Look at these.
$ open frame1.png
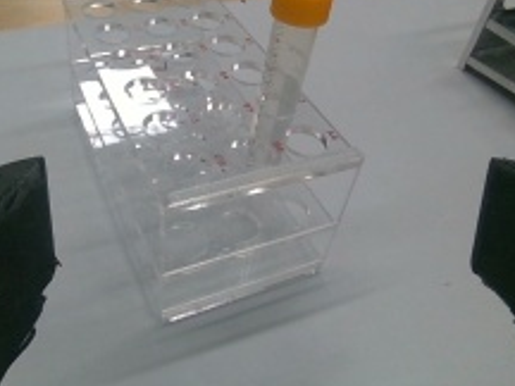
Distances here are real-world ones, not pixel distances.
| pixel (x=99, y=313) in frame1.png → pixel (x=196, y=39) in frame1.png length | 5.2 inches |
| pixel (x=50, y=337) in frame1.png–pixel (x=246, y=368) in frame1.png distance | 3.1 inches |
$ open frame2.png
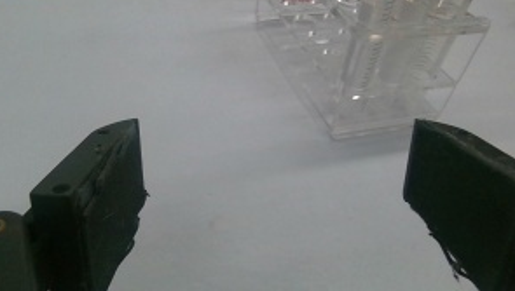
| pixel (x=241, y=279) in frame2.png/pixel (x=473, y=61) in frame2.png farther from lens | pixel (x=473, y=61) in frame2.png |
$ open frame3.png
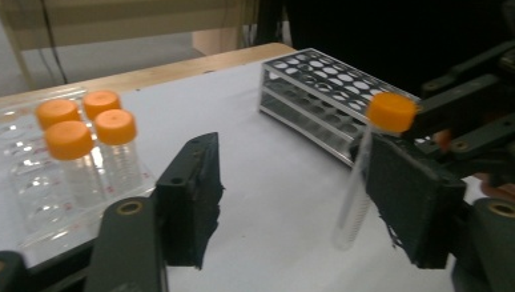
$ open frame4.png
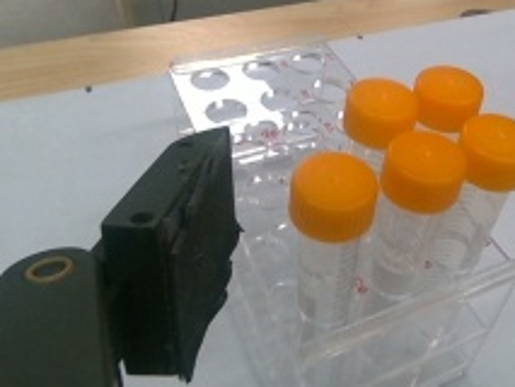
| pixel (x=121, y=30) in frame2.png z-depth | 12.1 inches |
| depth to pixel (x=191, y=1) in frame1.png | 10.5 inches |
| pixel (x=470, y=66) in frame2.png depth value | 12.4 inches |
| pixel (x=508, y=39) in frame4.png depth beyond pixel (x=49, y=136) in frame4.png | 2.9 inches |
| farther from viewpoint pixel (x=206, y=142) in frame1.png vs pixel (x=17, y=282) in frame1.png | pixel (x=206, y=142) in frame1.png |
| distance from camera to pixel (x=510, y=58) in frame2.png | 13.1 inches |
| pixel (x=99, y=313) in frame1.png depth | 8.4 inches |
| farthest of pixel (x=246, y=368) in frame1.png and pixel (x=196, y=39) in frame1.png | pixel (x=196, y=39) in frame1.png |
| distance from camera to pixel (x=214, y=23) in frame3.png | 66.5 inches |
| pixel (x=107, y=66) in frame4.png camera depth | 16.0 inches |
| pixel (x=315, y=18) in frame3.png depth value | 53.8 inches |
